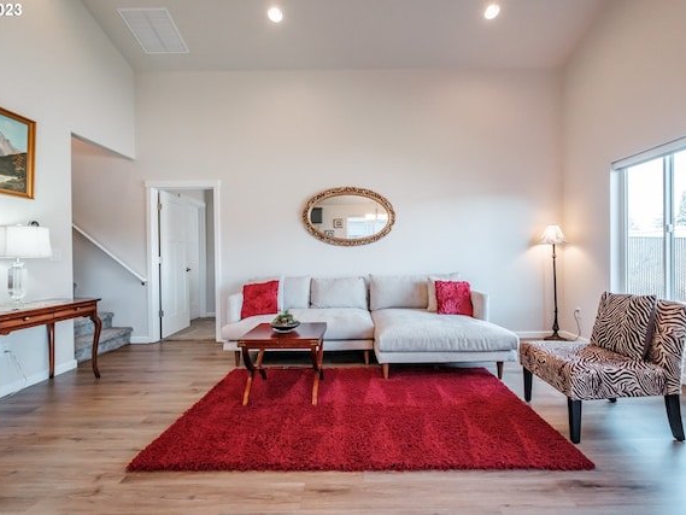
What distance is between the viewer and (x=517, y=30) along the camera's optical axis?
3.97m

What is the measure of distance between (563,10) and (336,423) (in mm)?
4688

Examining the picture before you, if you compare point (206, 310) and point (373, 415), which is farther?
point (206, 310)

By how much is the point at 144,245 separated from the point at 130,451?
3192mm

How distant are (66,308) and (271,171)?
259cm

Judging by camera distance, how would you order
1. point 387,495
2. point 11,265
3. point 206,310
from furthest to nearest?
1. point 206,310
2. point 11,265
3. point 387,495

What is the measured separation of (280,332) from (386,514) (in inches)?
59.0

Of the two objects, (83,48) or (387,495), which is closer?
(387,495)

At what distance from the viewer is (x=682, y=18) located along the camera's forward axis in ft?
9.28

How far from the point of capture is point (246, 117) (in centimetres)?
459

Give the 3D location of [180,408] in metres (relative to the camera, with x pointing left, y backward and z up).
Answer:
(1.19, -2.64, -1.11)

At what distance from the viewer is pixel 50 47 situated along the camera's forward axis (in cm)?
345

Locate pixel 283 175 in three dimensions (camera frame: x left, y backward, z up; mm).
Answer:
(756, -4595, 1056)

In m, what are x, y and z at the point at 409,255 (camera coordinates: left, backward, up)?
(-0.86, -4.55, 0.03)

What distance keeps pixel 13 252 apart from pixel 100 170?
2.30 meters

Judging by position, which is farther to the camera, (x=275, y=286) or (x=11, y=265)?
(x=275, y=286)

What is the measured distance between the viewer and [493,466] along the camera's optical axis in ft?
5.97

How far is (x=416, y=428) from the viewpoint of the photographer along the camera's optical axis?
222 centimetres

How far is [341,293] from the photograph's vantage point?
13.9 feet

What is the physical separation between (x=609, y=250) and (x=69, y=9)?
609 centimetres

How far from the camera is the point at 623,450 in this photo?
76.8 inches

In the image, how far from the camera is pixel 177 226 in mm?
5401

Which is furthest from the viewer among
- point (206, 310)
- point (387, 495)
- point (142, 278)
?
point (206, 310)
